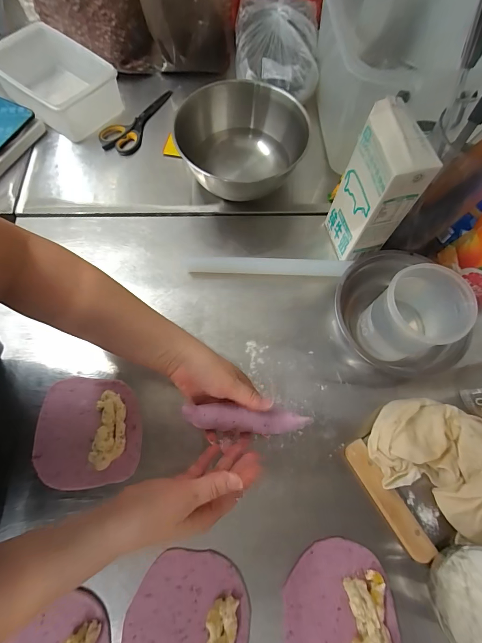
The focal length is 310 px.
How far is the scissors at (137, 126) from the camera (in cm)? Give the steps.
Edges: (98, 138), (172, 94)
Actual span across the view ≈ 17.3 cm
Span in pixels = √((172 - 98)² + (138 - 94)²) = 86 px
Depth = focal length · actual span / span in pixels = 310 · 17.3 / 86 = 62.4 cm
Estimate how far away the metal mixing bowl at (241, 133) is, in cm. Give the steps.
Edges: (173, 139), (309, 139)
Actual span across the view ≈ 23.9 cm
Span in pixels = 309 - 173 = 136 px
Depth = focal length · actual span / span in pixels = 310 · 23.9 / 136 = 54.5 cm
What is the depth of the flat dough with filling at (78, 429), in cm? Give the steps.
Edges: (82, 377), (82, 490)
Actual span across the view ≈ 15.5 cm
Span in pixels = 490 - 377 = 113 px
Depth = focal length · actual span / span in pixels = 310 · 15.5 / 113 = 42.5 cm
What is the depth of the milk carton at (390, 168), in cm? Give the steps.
Edges: (408, 110), (340, 260)
Actual span across the view ≈ 23.4 cm
Span in pixels = √((408 - 340)² + (260 - 110)²) = 165 px
Depth = focal length · actual span / span in pixels = 310 · 23.4 / 165 = 44.0 cm
